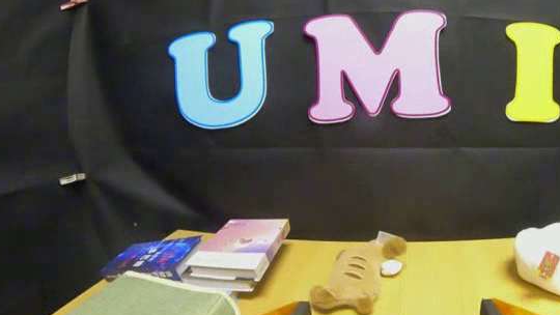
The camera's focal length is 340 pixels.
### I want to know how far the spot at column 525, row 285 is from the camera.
around 481 millimeters

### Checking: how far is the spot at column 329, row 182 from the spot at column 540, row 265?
around 589 millimeters

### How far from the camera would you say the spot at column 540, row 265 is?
around 410 millimeters

